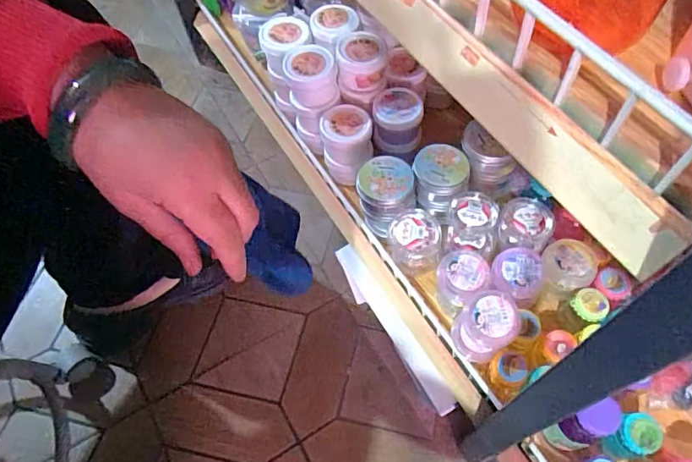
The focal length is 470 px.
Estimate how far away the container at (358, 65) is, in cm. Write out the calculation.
Opposite edges: (365, 31), (361, 107)
Physical size ≈ 10.3 cm
Size in pixels = √((365 − 361)² + (107 − 31)²) = 76 px
Depth = focal length × physical size ÷ size in pixels = 470 × 10.3 ÷ 76 = 63.7 cm
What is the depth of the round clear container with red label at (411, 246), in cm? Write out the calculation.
Opposite edges: (414, 208), (414, 275)
Physical size ≈ 8.1 cm
Size in pixels = 275 − 208 = 67 px
Depth = focal length × physical size ÷ size in pixels = 470 × 8.1 ÷ 67 = 56.8 cm
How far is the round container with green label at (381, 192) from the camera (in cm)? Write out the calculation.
Opposite edges: (383, 155), (383, 240)
Physical size ≈ 10.6 cm
Size in pixels = 240 − 155 = 85 px
Depth = focal length × physical size ÷ size in pixels = 470 × 10.6 ÷ 85 = 58.6 cm
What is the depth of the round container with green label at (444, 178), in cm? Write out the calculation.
Opposite edges: (442, 143), (443, 223)
Physical size ≈ 10.0 cm
Size in pixels = √((443 − 442)² + (223 − 143)²) = 80 px
Depth = focal length × physical size ÷ size in pixels = 470 × 10.0 ÷ 80 = 58.8 cm
